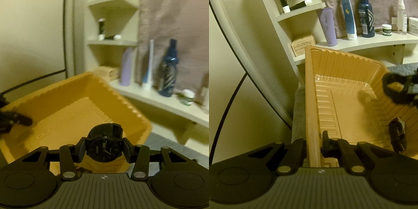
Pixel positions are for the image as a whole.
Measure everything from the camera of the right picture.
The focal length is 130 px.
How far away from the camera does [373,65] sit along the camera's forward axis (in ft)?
0.918

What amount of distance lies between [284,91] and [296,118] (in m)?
0.232

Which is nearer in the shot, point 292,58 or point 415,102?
point 415,102

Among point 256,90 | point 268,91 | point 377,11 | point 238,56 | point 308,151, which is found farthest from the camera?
point 268,91

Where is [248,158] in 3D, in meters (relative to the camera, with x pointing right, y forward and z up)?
(-0.041, 0.065, -0.034)

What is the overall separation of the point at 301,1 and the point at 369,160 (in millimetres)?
382

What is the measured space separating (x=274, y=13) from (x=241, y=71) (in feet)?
0.692

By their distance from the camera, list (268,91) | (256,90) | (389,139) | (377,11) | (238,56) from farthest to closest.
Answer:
(268,91) > (256,90) > (238,56) > (377,11) > (389,139)

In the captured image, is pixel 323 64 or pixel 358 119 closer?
pixel 358 119

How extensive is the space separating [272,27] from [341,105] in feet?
1.017

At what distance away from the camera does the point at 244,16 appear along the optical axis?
26.5 cm

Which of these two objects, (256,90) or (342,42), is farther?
(256,90)

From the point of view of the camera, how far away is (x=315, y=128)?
0.120 metres

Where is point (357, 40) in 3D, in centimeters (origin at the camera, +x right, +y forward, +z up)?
(12.1, 30.0, 18.1)

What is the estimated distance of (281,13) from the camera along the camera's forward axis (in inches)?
9.70

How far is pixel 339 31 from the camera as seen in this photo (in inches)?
12.46

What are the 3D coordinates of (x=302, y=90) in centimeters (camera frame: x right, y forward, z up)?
(-3.4, 36.7, 4.1)

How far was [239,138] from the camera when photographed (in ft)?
0.931

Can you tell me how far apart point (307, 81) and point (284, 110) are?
0.420 m

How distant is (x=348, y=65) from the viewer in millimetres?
278

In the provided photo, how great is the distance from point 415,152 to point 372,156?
0.169m

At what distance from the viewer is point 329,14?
0.247 metres

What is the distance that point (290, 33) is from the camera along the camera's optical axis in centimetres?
31.5
